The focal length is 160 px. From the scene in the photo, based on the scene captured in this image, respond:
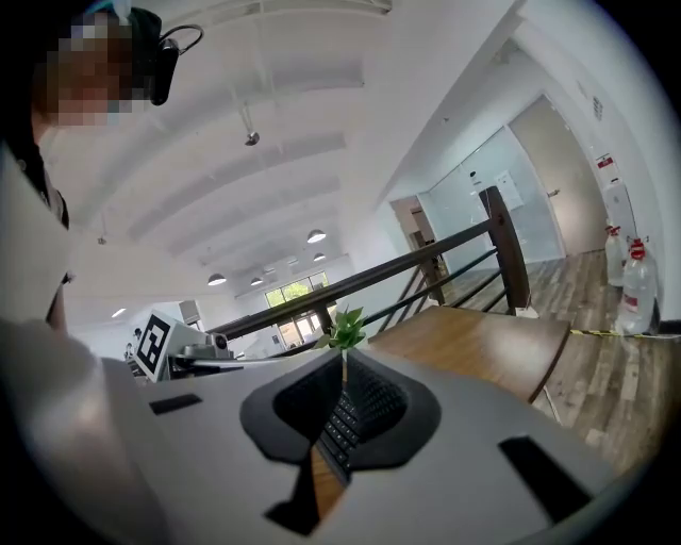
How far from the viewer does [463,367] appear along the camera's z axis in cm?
30.0

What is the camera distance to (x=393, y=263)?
837 millimetres

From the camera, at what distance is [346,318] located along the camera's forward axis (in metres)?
0.493

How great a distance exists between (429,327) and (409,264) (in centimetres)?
37.7

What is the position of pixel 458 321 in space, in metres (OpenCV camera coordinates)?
(0.414, 0.187, 0.508)

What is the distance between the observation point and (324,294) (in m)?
0.751

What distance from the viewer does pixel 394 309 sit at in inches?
33.13

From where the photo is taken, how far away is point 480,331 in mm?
386

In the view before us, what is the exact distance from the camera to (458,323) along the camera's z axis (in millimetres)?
501

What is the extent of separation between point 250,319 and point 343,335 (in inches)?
19.64

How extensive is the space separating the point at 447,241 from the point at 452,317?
1.859ft

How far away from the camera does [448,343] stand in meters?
0.421

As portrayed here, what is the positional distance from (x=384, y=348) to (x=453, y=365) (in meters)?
0.278

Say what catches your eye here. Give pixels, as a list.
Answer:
- keyboard [337, 429]

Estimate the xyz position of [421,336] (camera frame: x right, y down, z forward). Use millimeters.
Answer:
(284, 243, 538)
